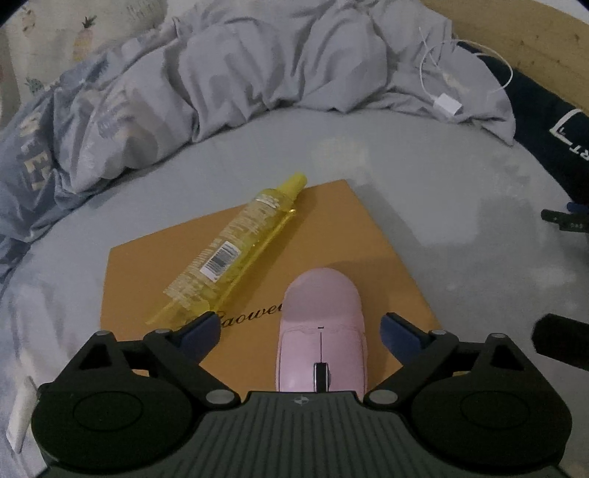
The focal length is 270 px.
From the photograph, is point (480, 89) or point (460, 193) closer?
point (460, 193)

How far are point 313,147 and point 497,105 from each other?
434 mm

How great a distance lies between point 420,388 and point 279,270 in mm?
177

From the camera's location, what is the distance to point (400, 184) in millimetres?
361

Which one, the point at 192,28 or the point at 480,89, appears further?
the point at 192,28

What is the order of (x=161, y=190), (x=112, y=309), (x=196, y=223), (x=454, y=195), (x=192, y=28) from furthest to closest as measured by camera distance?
1. (x=192, y=28)
2. (x=161, y=190)
3. (x=454, y=195)
4. (x=196, y=223)
5. (x=112, y=309)

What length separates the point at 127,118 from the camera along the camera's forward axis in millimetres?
375

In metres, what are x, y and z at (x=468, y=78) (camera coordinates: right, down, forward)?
(0.398, -0.414, 0.481)

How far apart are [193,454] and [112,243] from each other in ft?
1.293

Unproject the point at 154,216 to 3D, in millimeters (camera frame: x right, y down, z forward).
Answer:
(-221, -49, 360)

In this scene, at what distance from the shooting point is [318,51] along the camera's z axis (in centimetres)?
47.7

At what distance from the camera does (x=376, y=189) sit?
356 mm

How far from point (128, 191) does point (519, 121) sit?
831 millimetres

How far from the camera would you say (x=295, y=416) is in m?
0.053

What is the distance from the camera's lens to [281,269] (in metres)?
0.230

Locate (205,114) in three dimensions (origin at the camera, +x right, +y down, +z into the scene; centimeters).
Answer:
(-19.3, -26.4, 46.7)

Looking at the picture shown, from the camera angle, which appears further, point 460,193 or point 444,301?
point 460,193

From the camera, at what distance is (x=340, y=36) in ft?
1.497

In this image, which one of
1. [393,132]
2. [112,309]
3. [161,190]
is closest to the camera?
[112,309]

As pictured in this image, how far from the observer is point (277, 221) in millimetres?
246

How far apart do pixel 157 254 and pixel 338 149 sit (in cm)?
31.4

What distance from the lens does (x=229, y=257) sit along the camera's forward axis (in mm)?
204

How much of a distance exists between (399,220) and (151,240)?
285mm
